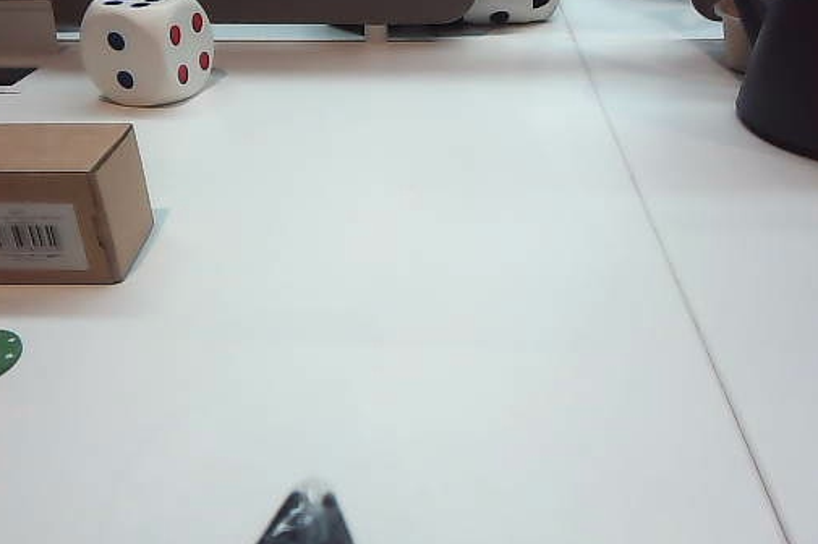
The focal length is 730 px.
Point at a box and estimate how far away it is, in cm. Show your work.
Location: (20, 203)
Edges: (2, 125), (2, 282)
Size in pixels = 282 - 125 = 157 px
True size ≈ 8.7 cm
Distance from the camera = focal length · true size / size in pixels = 730 · 8.7 / 157 = 40.5 cm
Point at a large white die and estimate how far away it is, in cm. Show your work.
Location: (146, 36)
Edges: (81, 45), (213, 45)
Size in pixels = 213 - 81 = 132 px
True size ≈ 10.6 cm
Distance from the camera = focal length · true size / size in pixels = 730 · 10.6 / 132 = 58.6 cm
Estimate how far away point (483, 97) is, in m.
0.616
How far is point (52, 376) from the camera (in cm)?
33.5
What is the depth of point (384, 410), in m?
0.311
